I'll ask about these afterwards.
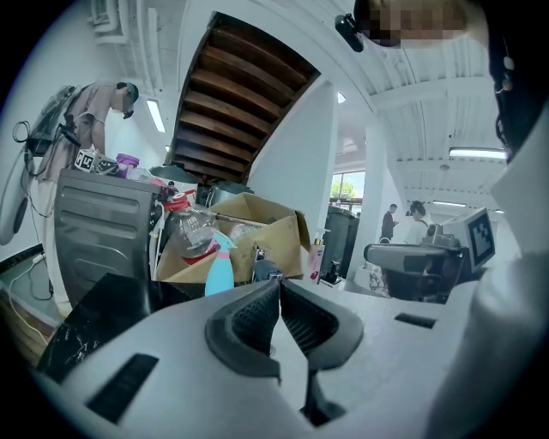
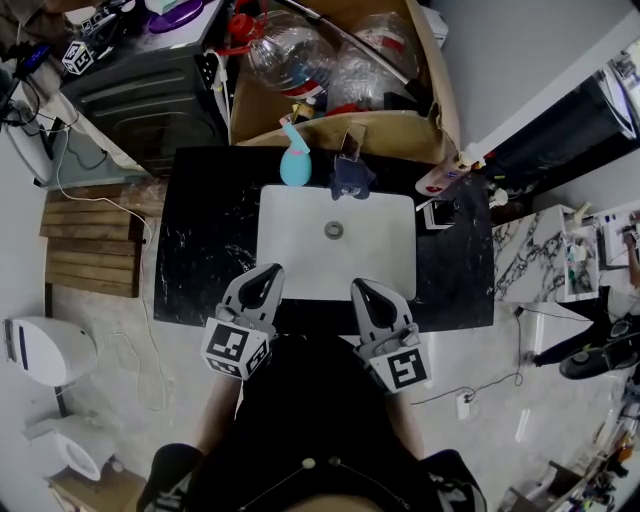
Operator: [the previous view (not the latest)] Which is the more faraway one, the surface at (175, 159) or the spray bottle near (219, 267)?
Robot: The surface at (175, 159).
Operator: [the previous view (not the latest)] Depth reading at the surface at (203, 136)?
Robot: ~1.50 meters.
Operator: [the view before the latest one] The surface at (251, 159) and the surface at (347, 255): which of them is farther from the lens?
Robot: The surface at (251, 159).
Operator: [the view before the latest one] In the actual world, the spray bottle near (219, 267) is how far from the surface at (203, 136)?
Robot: ~1.93 meters.
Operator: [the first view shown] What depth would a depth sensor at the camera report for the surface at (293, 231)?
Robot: ~0.51 meters.
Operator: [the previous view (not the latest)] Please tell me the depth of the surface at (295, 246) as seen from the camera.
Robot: ~0.54 meters.
